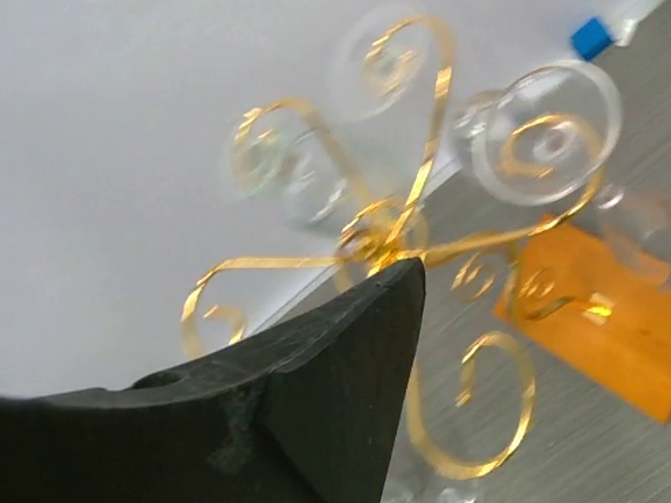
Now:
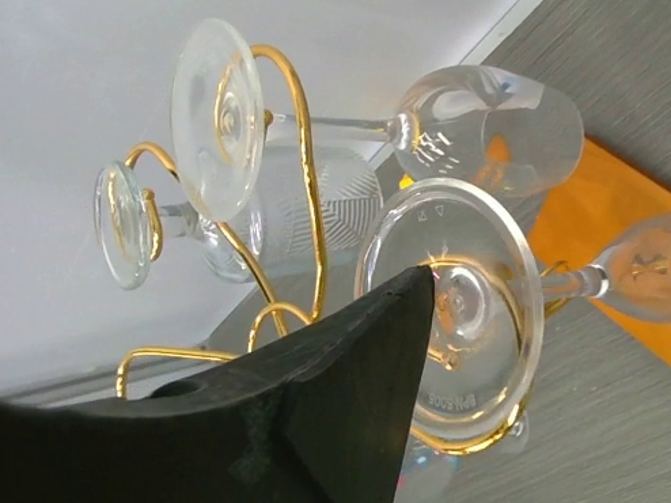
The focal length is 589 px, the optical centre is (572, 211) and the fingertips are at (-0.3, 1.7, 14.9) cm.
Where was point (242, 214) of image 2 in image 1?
[331, 178]
